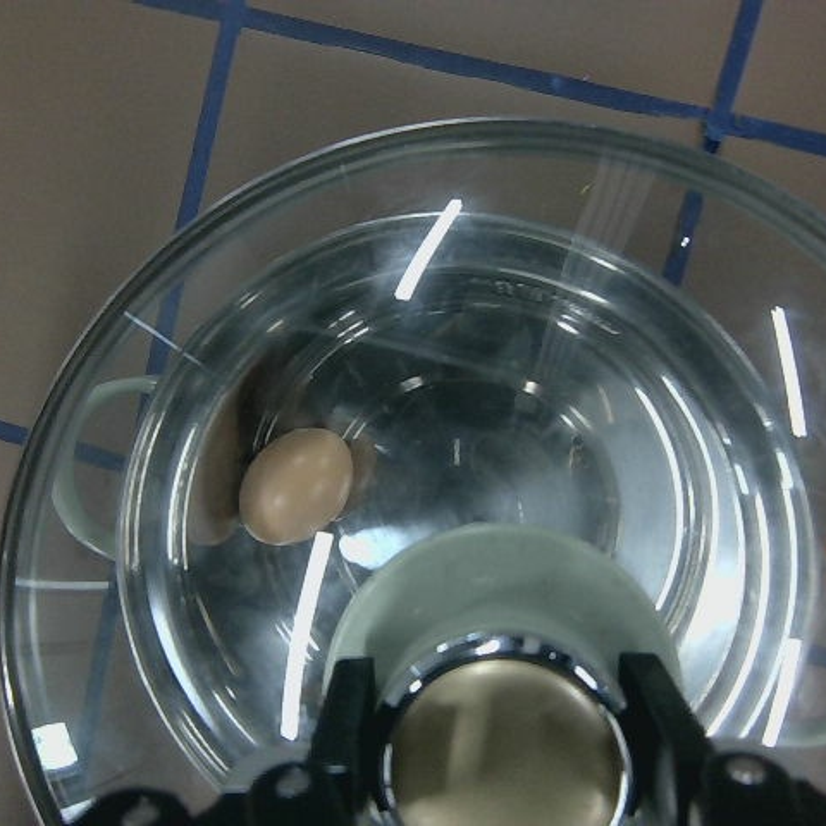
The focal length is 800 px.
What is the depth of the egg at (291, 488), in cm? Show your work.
True size ≈ 4.8 cm
Endpoints: (246, 525), (347, 445)
Size in the image = √((347 − 246)² + (525 − 445)²) = 129 px
Distance = focal length × true size / size in the image = 800 × 4.8 / 129 = 29.8 cm
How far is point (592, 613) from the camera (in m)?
0.15
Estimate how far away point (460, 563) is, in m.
0.16
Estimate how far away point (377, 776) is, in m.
0.14
